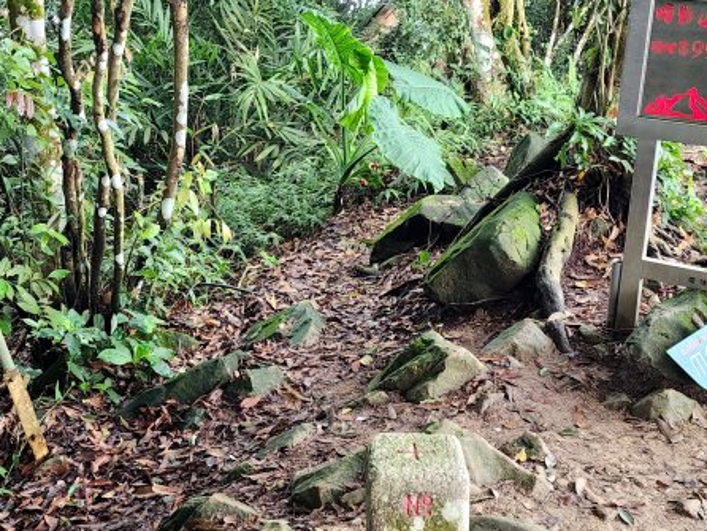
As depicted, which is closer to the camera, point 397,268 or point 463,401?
point 463,401

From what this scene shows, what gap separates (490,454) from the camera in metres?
3.37

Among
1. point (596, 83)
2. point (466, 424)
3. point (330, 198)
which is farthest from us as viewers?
point (330, 198)

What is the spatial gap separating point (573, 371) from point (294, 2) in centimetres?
588

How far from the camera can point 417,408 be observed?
3.96m

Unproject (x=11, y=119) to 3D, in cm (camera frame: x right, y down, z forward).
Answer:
(-165, -70, 424)

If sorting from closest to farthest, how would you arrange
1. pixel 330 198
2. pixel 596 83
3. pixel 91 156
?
pixel 91 156 < pixel 596 83 < pixel 330 198

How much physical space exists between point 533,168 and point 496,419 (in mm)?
2197

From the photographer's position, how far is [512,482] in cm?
329

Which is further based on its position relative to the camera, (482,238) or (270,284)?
(270,284)

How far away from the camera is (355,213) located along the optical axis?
7962 millimetres

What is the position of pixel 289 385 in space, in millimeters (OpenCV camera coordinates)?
(-344, 636, 4696)

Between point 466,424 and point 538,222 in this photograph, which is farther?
point 538,222

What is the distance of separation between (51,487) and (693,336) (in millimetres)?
2904

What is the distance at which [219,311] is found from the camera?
19.9ft

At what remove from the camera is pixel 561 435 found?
12.1 ft

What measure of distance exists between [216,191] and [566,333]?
4008mm

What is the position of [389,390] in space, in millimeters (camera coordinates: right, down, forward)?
(162, 590, 4214)

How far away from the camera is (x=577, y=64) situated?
775cm

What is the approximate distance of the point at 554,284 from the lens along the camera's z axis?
4.70m

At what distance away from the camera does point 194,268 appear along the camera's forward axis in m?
5.62

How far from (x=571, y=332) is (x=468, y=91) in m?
5.93

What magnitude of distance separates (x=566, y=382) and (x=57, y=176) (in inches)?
109
